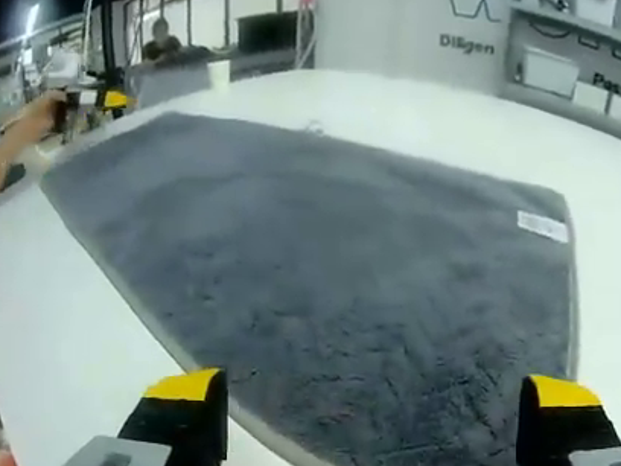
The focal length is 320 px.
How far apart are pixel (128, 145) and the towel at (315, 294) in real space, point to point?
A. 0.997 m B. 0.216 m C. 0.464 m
C. 0.464 m
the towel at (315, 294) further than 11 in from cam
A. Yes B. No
B. No
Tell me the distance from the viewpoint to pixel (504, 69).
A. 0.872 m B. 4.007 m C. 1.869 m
C. 1.869 m
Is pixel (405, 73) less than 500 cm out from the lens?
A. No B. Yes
B. Yes
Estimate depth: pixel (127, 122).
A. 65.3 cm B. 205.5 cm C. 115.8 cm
A. 65.3 cm
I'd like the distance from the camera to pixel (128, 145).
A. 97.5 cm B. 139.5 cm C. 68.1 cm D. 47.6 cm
D. 47.6 cm
